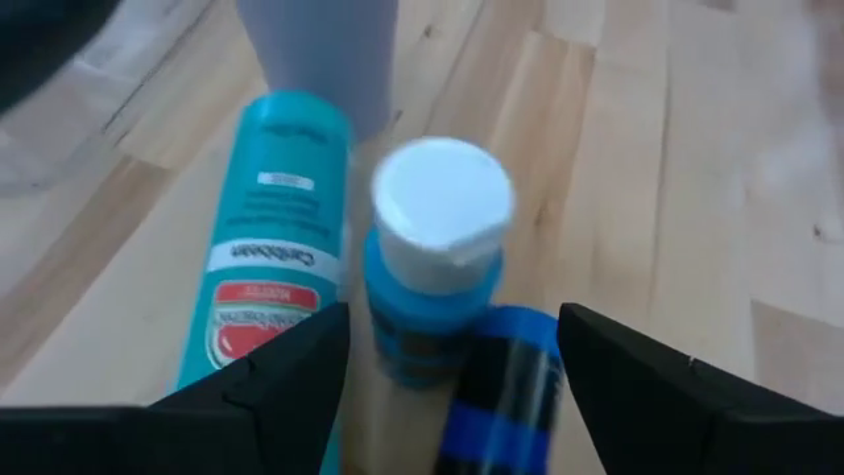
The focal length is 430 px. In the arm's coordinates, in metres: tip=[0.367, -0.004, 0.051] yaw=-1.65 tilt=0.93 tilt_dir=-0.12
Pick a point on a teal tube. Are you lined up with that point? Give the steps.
Teal tube: pixel (271, 269)
Spot straight below the gripper: (464, 316)
Offset right in the picture ≈ -0.055 m
Offset up in the picture ≈ 0.019 m
Picture right, in the arm's axes = (cos(yaw), sin(yaw)) = (cos(-1.65), sin(-1.65)) = (-0.079, -0.997)
Picture up, in the arm's axes = (-sin(yaw), cos(yaw)) = (0.997, -0.079)
Move = offset right · picture right + offset up · picture up = -0.055 · (-0.079, -0.997) + 0.019 · (0.997, -0.079) = (0.023, 0.053) m
Goal = tip + move = (0.367, -0.004) + (0.023, 0.053) = (0.390, 0.049) m
Length of the move = √(0.023² + 0.053²) = 0.058 m
Lined up (within 0.02 m)? 0.058 ≥ 0.02, so no
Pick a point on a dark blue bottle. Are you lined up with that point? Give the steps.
Dark blue bottle: pixel (499, 395)
Spot straight below the gripper: (464, 316)
Offset right in the picture ≈ 0.014 m
Offset up in the picture ≈ -0.012 m
Picture right, in the arm's axes = (cos(yaw), sin(yaw)) = (cos(-1.65), sin(-1.65)) = (-0.079, -0.997)
Picture up, in the arm's axes = (-sin(yaw), cos(yaw)) = (0.997, -0.079)
Move = offset right · picture right + offset up · picture up = 0.014 · (-0.079, -0.997) + (-0.012) · (0.997, -0.079) = (-0.013, -0.013) m
Goal = tip + move = (0.367, -0.004) + (-0.013, -0.013) = (0.354, -0.017) m
Length of the move = √((-0.013)² + (-0.013)²) = 0.018 m
Lined up (within 0.02 m)? 0.018 < 0.02, so yes
